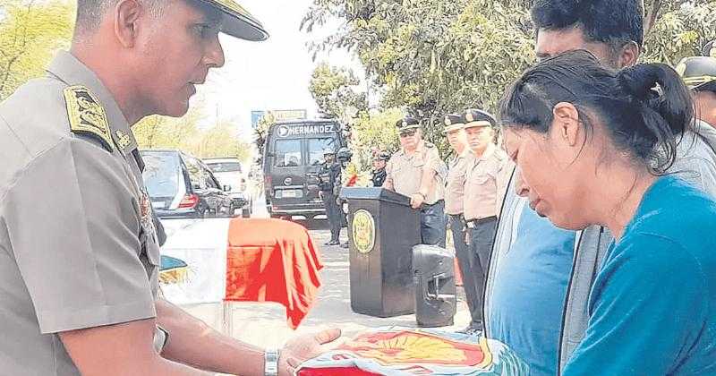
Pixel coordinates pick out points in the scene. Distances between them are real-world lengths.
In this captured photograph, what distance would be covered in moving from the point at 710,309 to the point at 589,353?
190 millimetres

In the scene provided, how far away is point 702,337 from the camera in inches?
49.2

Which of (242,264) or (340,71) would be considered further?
(340,71)

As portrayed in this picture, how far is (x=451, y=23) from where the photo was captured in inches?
335

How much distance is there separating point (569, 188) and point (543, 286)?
0.67 meters

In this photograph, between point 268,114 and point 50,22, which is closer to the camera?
point 50,22

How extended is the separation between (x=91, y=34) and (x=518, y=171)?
0.87 metres

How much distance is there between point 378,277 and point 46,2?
358 inches

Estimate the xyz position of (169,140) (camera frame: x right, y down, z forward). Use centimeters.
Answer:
(-725, -184, 3155)

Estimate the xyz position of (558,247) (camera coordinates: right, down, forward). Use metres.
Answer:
(0.51, 0.15, 2.11)

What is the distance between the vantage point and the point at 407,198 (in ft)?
24.7

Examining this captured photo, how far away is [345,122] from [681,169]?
23.0 m

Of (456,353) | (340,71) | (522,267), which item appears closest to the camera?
(456,353)

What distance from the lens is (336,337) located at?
1755 millimetres

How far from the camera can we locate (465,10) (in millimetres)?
8211

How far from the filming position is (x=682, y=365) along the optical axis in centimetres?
126

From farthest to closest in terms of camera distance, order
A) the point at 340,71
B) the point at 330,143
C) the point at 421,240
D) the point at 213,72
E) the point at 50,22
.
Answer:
the point at 340,71
the point at 330,143
the point at 50,22
the point at 421,240
the point at 213,72

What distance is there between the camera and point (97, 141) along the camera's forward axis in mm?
1375

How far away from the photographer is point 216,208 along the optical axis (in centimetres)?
1164

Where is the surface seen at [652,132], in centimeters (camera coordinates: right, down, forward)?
(51, -10, 142)

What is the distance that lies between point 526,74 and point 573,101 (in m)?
0.16

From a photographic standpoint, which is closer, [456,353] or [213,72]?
[456,353]

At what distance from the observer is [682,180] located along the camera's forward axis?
4.58ft
